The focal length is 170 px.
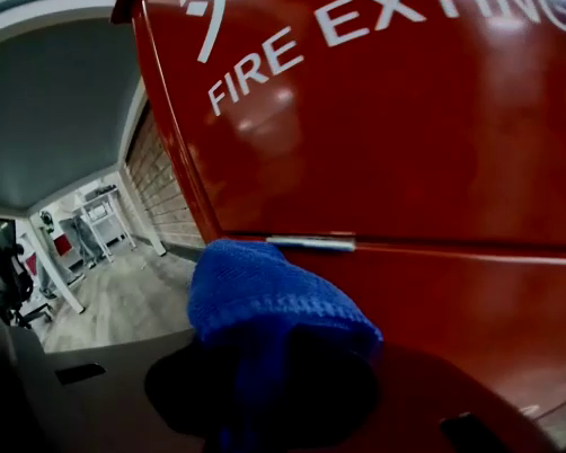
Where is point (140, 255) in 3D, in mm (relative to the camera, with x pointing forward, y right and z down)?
(1230, -1283, 251)

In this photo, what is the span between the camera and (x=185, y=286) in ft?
2.028

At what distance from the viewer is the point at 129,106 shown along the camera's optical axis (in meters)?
0.390

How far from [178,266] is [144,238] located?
109.3 centimetres

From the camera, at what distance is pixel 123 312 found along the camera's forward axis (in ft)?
1.720

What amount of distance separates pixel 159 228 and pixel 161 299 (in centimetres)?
59.0

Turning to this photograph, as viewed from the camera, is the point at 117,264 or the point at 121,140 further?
the point at 117,264

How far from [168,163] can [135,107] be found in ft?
0.752

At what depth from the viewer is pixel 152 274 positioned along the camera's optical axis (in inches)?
31.65

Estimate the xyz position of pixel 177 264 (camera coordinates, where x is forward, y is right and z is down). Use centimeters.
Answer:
(83.7, -58.7, 21.0)

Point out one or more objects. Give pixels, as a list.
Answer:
- red fire extinguisher box (409, 114)
- blue cloth (263, 294)

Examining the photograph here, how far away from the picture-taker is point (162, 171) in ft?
1.894

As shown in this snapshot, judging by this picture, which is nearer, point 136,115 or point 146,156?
point 136,115

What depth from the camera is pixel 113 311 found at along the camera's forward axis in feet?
1.769

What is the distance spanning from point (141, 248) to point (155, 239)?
0.687m

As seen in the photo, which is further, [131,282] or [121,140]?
[131,282]

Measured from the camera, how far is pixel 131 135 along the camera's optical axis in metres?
0.521

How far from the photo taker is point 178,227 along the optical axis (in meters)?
0.740
